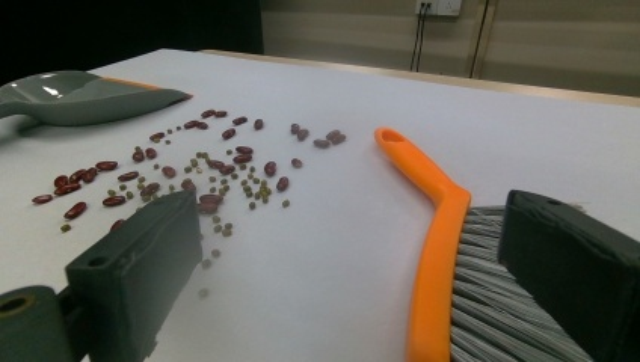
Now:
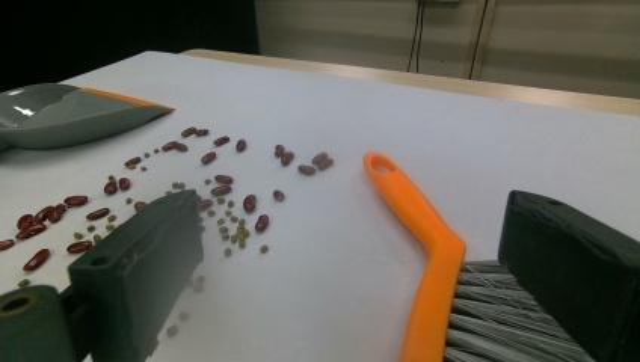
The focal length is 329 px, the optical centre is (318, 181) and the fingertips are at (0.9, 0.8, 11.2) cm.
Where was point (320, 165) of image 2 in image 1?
[334, 140]
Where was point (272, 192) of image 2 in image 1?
[290, 160]
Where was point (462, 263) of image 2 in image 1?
[468, 208]
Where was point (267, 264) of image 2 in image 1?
[289, 216]
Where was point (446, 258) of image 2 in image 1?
[453, 205]
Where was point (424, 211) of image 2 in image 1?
[432, 171]
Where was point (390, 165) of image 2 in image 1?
[399, 137]
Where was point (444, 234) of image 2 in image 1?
[451, 187]
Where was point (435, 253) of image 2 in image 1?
[442, 202]
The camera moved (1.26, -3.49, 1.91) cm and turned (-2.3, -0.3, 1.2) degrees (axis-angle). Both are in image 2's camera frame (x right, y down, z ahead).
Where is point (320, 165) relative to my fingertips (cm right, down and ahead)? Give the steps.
In image 1: (334, 140)
Lens distortion: small
Without the rotation = (334, 140) rotated by (2.3, 0.3, -1.2) degrees = (335, 126)
Disparity in y = 126 - 165 = -39 px
Pixels from centre = 126 - 181 = -55 px
Depth = (focal length × move down - pixels from centre × move ahead) / disparity = (329 × (-3.49) - (-55) × 1.91) / (-39) = (-1148.21 - (-105.05)) / (-39) = -1043.16 / (-39) = 26.7 cm
Right of the camera = (x - centre x) × depth / focal length = (320 - 318) × 26.7 / 329 = 0.2 cm
Down from the camera = (y - centre y) × depth / focal length = (165 - 181) × 26.7 / 329 = -1.3 cm
From the fingertips = (right, down, depth) - fingertips = (0.2, -1.3, 26.7) - (0.9, 0.8, 11.2) = (-0.7, -2.1, 15.5) cm
Would the fingertips close on that exact spot? no
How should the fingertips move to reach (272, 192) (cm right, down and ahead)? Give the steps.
In image 1: (290, 160)
Lens distortion: small
Without the rotation = (290, 160) rotated by (2.3, 0.3, -1.2) degrees = (291, 147)
Disparity in y = 147 - 192 = -45 px
Pixels from centre = 147 - 181 = -34 px
Depth = (focal length × move down - pixels from centre × move ahead) / disparity = (329 × (-3.49) - (-34) × 1.91) / (-45) = (-1148.21 - (-64.94)) / (-45) = -1083.27 / (-45) = 24.1 cm
Right of the camera = (x - centre x) × depth / focal length = (272 - 318) × 24.1 / 329 = -3.4 cm
Down from the camera = (y - centre y) × depth / focal length = (192 - 181) × 24.1 / 329 = 0.8 cm
From the fingertips = (right, down, depth) - fingertips = (-3.4, 0.8, 24.1) - (0.9, 0.8, 11.2) = (-4.3, 0.0, 12.9) cm
Would the fingertips close on that exact spot? no
